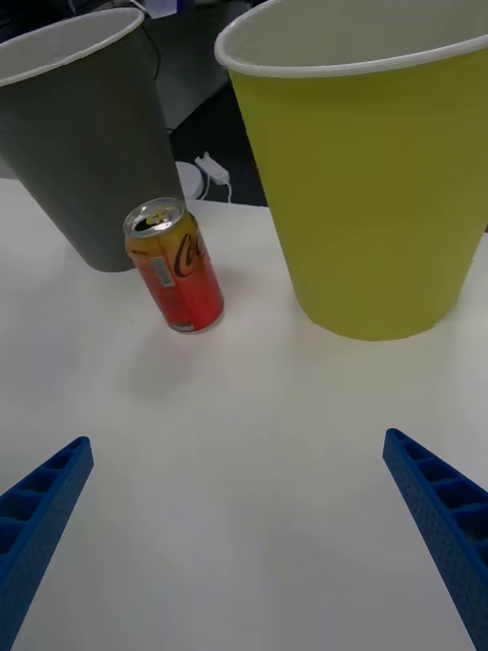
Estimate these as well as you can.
<question>quick check: the red-orange can @ column 174, row 267 or pixel column 350, row 77 closer to cam?
A) pixel column 350, row 77
B) the red-orange can @ column 174, row 267</question>
<answer>A</answer>
<question>How far away from the viewer does the gray bin @ column 87, row 131 sit?
A) 56.3 cm
B) 84.9 cm
C) 37.4 cm
D) 127.9 cm</question>
<answer>C</answer>
<question>Pick the farther one: the green bin @ column 372, row 172 or pixel column 113, row 559.
A) the green bin @ column 372, row 172
B) pixel column 113, row 559</question>
<answer>B</answer>
